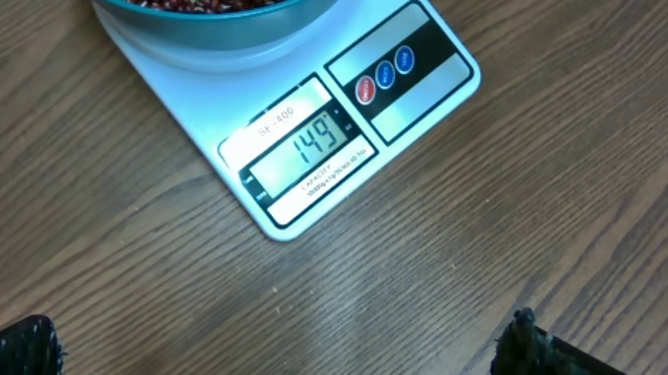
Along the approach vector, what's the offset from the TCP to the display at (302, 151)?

6.1 inches

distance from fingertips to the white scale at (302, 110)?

6.6 inches

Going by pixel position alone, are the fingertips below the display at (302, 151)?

yes

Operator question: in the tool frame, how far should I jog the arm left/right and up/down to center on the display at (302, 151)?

right by 0.3 inches, then down by 0.8 inches

